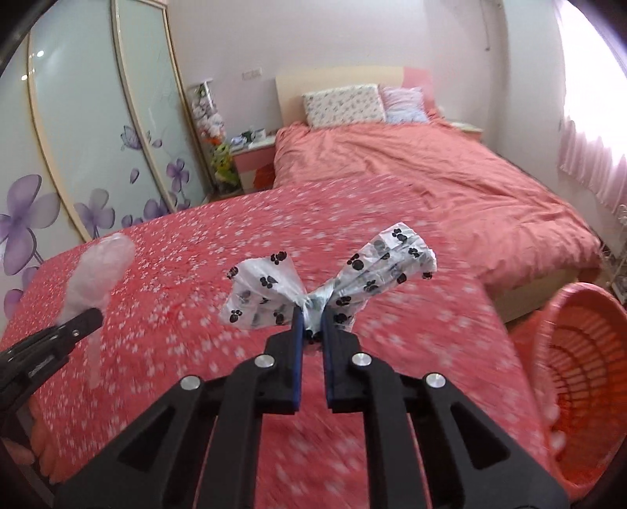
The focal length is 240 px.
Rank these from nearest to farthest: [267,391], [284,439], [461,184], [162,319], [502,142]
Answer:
[267,391] < [284,439] < [162,319] < [461,184] < [502,142]

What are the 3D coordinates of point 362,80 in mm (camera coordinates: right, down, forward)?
(452, -1603, 1724)

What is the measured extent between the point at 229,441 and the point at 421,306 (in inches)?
7.74

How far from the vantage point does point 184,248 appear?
0.330m

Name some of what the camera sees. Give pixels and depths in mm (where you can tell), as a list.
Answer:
- salmon duvet (431, 175): 964 mm
- orange slatted basket (580, 376)
- wardrobe doors (98, 137)
- paw-print wrapper (332, 281)
- bed (196, 294): 252 mm

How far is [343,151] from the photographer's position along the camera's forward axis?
1329 millimetres

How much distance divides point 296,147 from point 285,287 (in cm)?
155.0

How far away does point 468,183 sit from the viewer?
2.909 ft

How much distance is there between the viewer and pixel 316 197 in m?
0.375

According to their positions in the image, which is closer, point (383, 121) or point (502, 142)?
point (383, 121)

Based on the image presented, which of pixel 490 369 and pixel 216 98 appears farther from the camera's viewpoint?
pixel 216 98

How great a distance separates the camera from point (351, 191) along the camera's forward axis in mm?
375

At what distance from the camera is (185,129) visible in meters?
1.818

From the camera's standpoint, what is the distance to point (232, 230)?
0.343 meters

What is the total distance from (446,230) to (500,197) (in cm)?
44.5

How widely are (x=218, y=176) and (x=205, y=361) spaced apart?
2.315 meters

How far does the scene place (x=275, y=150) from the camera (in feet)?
6.074

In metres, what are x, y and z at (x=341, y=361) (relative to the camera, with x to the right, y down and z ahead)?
(0.010, 0.036, 0.077)
